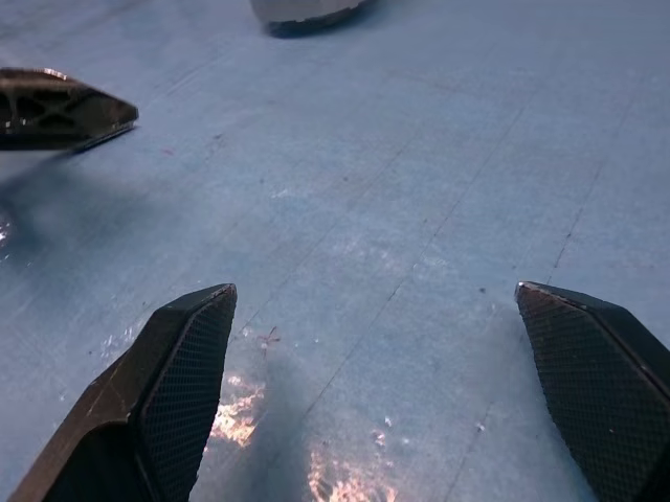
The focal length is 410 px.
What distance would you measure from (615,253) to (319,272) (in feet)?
0.290

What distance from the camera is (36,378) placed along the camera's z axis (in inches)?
5.11

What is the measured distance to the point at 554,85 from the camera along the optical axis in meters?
0.177

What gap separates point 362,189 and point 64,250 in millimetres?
126

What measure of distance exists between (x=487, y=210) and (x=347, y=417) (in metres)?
0.082

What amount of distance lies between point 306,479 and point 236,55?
25.4cm

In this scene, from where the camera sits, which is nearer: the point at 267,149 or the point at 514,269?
the point at 514,269

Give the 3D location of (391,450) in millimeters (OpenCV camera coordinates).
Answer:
(14, 47, 96)

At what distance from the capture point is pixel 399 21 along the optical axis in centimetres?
25.0

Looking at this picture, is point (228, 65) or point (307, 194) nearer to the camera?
point (307, 194)

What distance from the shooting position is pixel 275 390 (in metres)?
0.112

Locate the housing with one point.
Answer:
(303, 9)

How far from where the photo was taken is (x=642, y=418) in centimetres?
6.1

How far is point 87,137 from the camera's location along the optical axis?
0.213m

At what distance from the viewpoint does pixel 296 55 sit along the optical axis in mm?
247

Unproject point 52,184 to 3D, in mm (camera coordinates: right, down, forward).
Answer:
(-140, -33, 207)

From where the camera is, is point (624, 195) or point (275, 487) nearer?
point (275, 487)

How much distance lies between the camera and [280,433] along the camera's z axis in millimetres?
104
